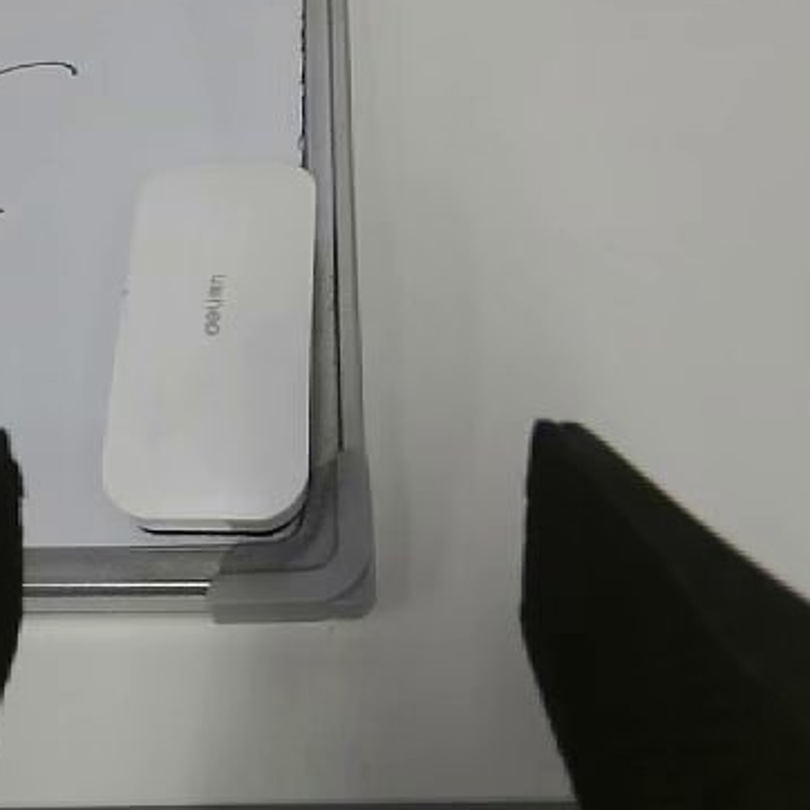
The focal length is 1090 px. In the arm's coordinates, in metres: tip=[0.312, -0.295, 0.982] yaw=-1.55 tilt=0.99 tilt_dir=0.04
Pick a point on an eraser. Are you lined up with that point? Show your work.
Eraser: pixel (209, 347)
Where the gripper would land if lowered straight down: (288, 778)
Gap right in the image ≈ -0.021 m
Gap up in the image ≈ 0.122 m
Image right, in the arm's axes = (cos(yaw), sin(yaw)) = (cos(-1.55), sin(-1.55)) = (0.021, -1.000)
Image up, in the arm's axes = (-sin(yaw), cos(yaw)) = (1.000, 0.021)
Move = gap right × image right + gap up × image up = -0.021 × (0.021, -1.000) + 0.122 × (1.000, 0.021) = (0.122, 0.024) m
New position = tip + move = (0.312, -0.295) + (0.122, 0.024) = (0.434, -0.271) m
Distance to move = √(0.122² + 0.024²) = 0.124 m
Lined up (within 0.02 m)? 0.124 ≥ 0.02, so no
